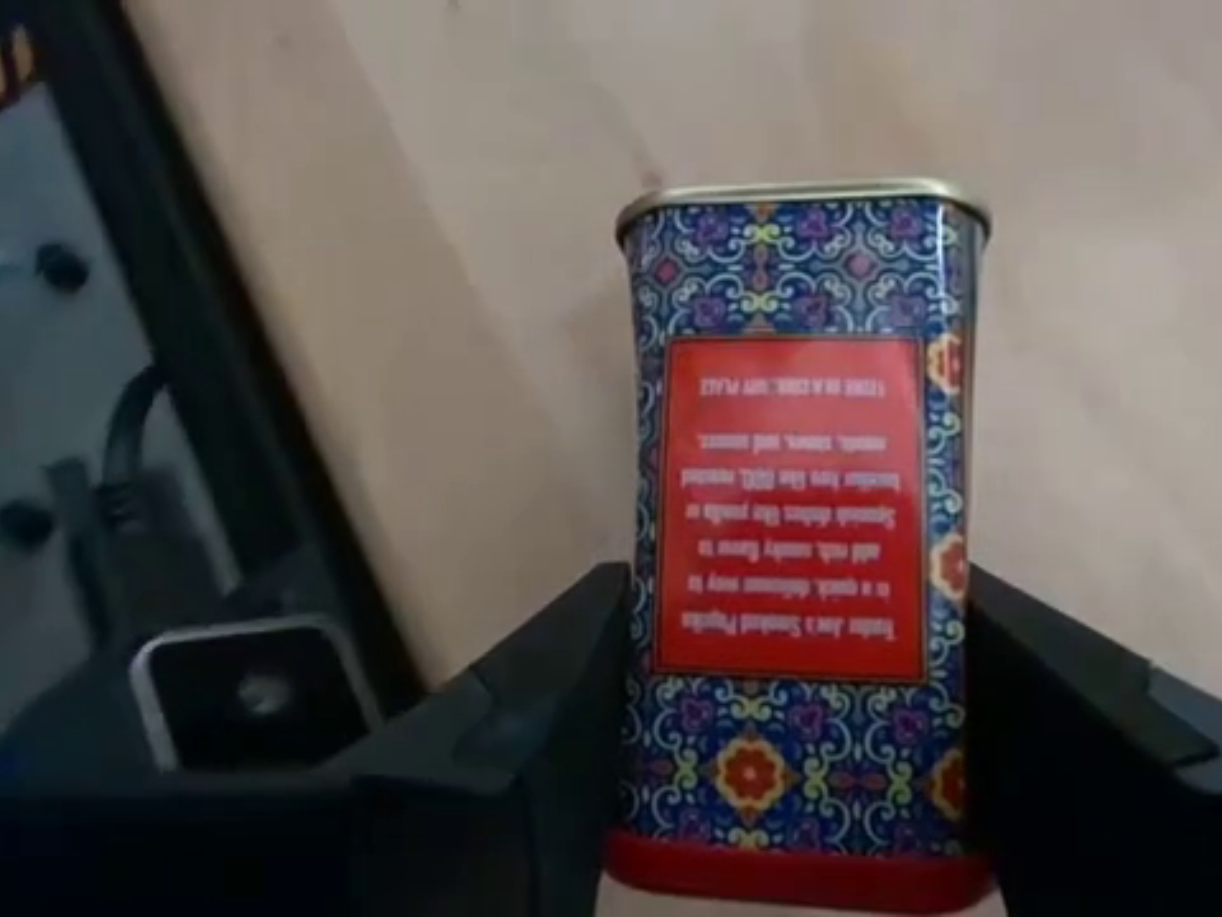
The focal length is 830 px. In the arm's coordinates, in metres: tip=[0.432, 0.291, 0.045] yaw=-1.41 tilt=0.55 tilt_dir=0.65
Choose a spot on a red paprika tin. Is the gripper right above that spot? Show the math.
Red paprika tin: at (795, 790)
Where the gripper would land: (787, 602)
Gap right in the picture ≈ 0.005 m
Gap up in the picture ≈ -0.019 m
Picture right, in the arm's axes = (cos(yaw), sin(yaw)) = (cos(-1.41), sin(-1.41)) = (0.160, -0.987)
Picture up, in the arm's axes = (-sin(yaw), cos(yaw)) = (0.987, 0.160)
Move = gap right · picture right + gap up · picture up = 0.005 · (0.160, -0.987) + (-0.019) · (0.987, 0.160) = (-0.018, -0.008) m
Goal = tip + move = (0.432, 0.291) + (-0.018, -0.008) = (0.414, 0.283) m
Length of the move = √((-0.018)² + (-0.008)²) = 0.01970 m
Lined up (within 0.02 m)? 0.01970 < 0.02, so yes
